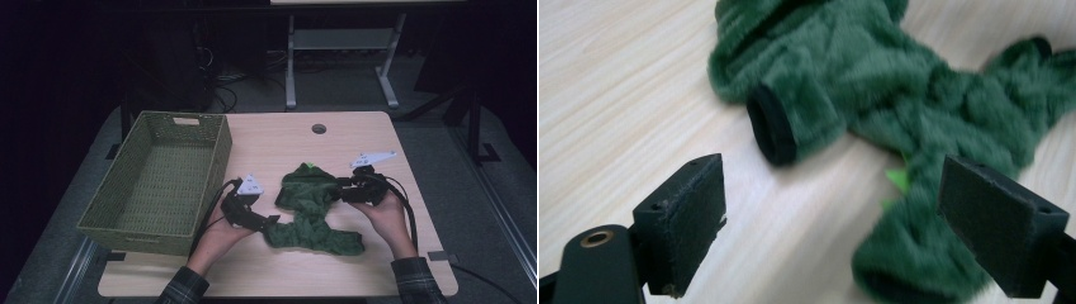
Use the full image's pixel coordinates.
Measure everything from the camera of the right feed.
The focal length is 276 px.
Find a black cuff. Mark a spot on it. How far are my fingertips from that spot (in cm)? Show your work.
Where the fingertips would meet: pixel (830, 170), depth ≈ 11.4 cm
Black cuff: pixel (772, 127), depth ≈ 15.7 cm
Forward = object depth - fingertip depth = 15.7 - 11.4 = 4.3 cm
Right of the fingertips ≈ -2.9 cm
Down from the fingertips ≈ -2.2 cm
Total distance = √(forward² + right² + down²) = √(4.3² + (-2.9)² + (-2.2)²) = 5.6 cm
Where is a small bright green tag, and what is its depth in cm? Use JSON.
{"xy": [899, 178], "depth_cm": 17.3}
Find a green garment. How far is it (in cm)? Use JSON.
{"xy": [894, 83], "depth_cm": 16.9}
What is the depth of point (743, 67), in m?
0.194
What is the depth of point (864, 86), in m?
0.167
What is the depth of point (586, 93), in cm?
20.4
